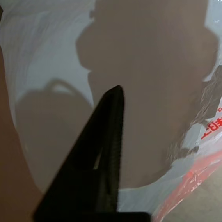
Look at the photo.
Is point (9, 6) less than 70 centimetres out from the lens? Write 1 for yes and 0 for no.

1

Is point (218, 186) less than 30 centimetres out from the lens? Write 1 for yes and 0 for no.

0

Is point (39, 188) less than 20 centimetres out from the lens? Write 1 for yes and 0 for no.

0

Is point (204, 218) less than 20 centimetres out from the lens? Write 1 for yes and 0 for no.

0

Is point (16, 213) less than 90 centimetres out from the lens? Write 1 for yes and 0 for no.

1

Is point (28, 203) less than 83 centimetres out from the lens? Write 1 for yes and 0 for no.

1

